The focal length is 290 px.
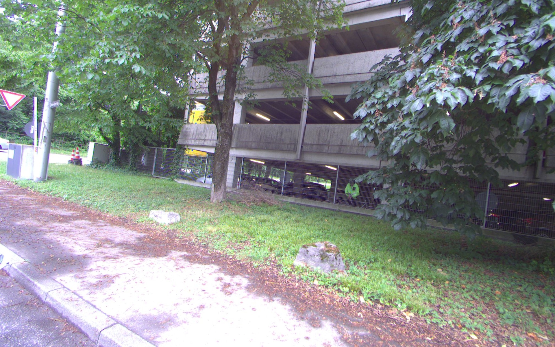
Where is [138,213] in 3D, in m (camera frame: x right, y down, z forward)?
(-3.47, 0.76, 7.04)

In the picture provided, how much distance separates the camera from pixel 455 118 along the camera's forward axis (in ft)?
10.7

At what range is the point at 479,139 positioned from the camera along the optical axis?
3551 millimetres

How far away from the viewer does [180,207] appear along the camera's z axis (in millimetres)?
8018

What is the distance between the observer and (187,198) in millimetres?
9718

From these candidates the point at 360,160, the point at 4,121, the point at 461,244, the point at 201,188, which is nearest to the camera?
the point at 461,244

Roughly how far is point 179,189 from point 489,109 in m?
11.6

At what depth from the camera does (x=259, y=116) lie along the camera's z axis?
64.1ft

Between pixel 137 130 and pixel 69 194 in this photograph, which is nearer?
pixel 69 194

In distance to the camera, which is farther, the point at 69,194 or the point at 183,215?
the point at 69,194

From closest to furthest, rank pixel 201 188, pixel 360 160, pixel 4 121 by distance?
pixel 360 160 < pixel 201 188 < pixel 4 121

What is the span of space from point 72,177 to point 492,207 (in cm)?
1577

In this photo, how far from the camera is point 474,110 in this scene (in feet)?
9.72

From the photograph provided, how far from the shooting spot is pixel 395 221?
4820 mm

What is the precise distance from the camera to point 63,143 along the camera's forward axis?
36.8 meters

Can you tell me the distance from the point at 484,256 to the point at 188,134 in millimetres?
14911

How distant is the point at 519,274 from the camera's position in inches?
190

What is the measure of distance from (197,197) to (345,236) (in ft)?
19.6

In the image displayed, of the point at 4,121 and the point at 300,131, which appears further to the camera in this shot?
the point at 4,121

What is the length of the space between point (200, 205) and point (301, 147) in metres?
5.62

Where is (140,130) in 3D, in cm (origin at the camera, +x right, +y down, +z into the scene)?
(-874, -307, 1796)

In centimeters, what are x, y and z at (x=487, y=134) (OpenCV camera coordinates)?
(248, -54, 339)

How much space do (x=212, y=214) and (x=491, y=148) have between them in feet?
19.9
